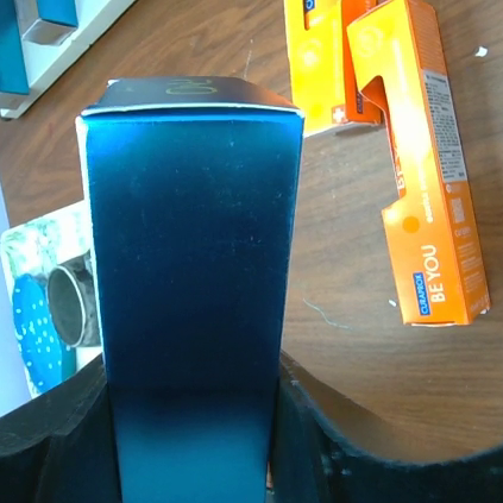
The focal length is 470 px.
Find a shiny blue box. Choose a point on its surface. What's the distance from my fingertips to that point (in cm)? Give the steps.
Where the fingertips would meet: at (195, 349), depth: about 14.9 cm
Shiny blue box: at (192, 157), depth: about 8.4 cm
Forward = object depth - fingertip depth = 8.4 - 14.9 = -6.5 cm
Right of the fingertips: about 0.0 cm
Down from the fingertips: about -4.2 cm
Total distance = sqrt(forward^2 + right^2 + down^2) = sqrt((-6.5)^2 + 0.0^2 + (-4.2)^2) = 7.7 cm
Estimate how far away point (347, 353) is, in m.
0.320
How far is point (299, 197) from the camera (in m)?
0.326
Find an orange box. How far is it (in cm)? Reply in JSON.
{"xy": [395, 41], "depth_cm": 21.8}
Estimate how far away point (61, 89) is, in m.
0.556
